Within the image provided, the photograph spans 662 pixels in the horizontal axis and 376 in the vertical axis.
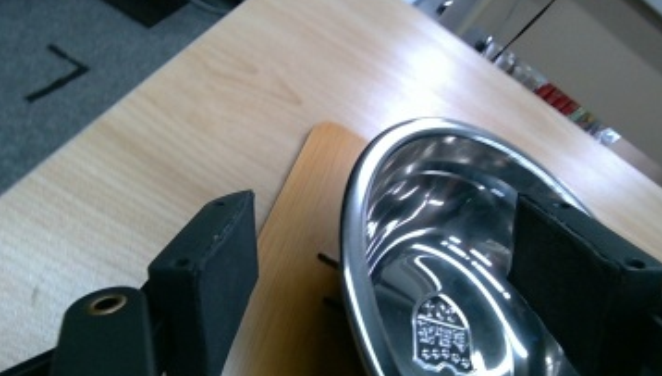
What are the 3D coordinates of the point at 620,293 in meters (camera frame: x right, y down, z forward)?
(0.050, 0.018, 0.066)

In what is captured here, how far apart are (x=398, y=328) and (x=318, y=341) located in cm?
3.2

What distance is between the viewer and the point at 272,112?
0.19 m

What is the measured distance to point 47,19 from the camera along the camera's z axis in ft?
3.28

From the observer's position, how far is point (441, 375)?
0.14m

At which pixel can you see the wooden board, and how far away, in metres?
[304, 215], 0.157 metres

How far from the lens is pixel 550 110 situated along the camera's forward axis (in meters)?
0.36

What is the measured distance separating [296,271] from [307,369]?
3.3 centimetres

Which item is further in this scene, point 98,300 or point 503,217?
point 503,217

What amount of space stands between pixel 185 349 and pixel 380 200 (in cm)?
8.9

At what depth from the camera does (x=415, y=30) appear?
0.32 m

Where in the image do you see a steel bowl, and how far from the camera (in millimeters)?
(439, 252), 166 millimeters

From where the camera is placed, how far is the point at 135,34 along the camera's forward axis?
1.10m

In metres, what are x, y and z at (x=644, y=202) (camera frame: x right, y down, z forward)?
(0.278, 0.013, 0.340)

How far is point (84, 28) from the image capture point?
1.03 metres

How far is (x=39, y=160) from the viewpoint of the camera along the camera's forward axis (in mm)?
801

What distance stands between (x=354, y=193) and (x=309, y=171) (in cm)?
7.4

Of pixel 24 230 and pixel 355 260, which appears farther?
pixel 24 230

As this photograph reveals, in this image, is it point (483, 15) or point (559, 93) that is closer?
point (483, 15)
